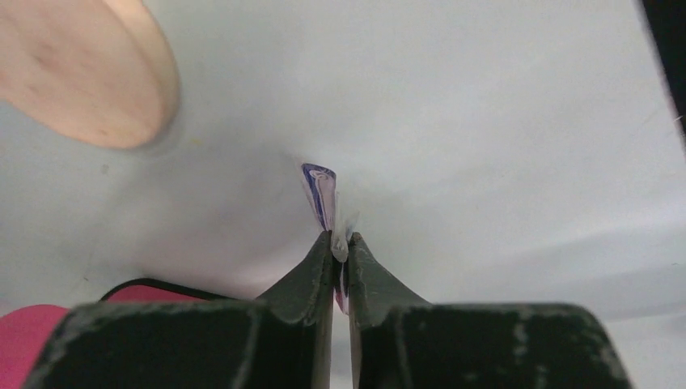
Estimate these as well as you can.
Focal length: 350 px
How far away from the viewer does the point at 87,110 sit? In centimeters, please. Around 14.8 cm.
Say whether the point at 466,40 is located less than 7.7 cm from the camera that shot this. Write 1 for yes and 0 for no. 0
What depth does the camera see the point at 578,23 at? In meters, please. Around 0.101 m.
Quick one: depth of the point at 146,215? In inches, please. Around 9.1 in.
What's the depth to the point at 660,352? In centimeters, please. Around 24.5 cm.
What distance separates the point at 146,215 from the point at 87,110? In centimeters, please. Around 10.0 cm.
